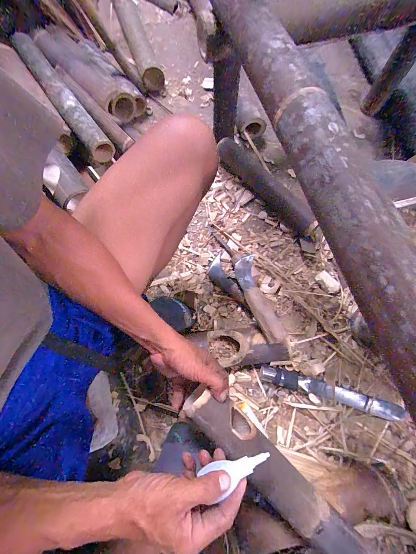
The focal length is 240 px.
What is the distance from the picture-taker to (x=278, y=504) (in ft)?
1.168

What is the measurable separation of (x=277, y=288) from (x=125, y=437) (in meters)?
0.470

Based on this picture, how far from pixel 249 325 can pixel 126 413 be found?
33.0 centimetres

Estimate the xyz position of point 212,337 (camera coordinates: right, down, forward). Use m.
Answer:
(0.011, 0.142, 0.576)

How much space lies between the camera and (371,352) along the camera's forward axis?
1.773 ft

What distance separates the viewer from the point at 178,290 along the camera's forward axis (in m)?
0.619

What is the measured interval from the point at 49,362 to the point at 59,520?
0.172 m

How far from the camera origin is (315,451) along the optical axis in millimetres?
495

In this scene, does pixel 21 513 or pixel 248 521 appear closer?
pixel 21 513

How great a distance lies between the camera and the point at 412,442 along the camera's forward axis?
0.506m

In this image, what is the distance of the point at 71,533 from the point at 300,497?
0.297 m

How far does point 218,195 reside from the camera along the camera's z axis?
709 millimetres

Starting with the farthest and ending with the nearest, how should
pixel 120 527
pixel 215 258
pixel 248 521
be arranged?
pixel 215 258
pixel 248 521
pixel 120 527

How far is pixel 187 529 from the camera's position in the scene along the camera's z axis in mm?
248

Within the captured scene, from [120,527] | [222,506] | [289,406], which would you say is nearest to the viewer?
[120,527]

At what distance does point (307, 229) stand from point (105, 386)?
0.608 m

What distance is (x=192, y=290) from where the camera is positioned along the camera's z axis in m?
0.616

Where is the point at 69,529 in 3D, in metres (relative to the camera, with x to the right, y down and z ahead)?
(-0.133, 0.243, 0.235)

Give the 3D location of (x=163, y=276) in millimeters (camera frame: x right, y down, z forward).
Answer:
(-116, -2, 643)

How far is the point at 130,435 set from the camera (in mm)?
509

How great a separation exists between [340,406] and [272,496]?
0.816 ft

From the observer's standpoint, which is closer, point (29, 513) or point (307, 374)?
point (29, 513)

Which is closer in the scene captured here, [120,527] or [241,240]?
[120,527]
